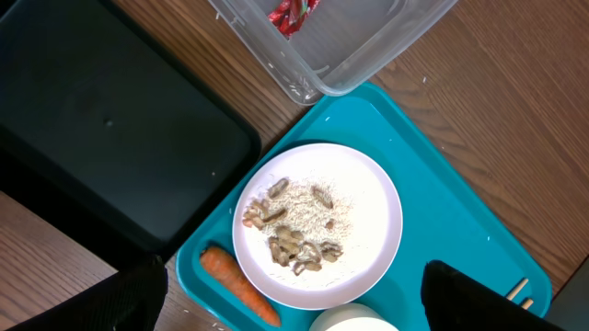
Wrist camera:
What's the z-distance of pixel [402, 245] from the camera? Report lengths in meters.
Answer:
0.361 metres
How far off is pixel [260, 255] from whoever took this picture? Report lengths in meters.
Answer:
0.330 metres
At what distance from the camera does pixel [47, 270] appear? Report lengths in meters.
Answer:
0.307 metres
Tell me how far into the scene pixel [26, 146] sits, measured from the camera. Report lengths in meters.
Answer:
0.288 metres
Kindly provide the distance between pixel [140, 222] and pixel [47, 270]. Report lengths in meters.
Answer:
0.106 metres
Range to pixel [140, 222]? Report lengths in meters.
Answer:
0.313 metres
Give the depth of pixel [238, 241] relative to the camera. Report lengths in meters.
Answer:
0.315 metres
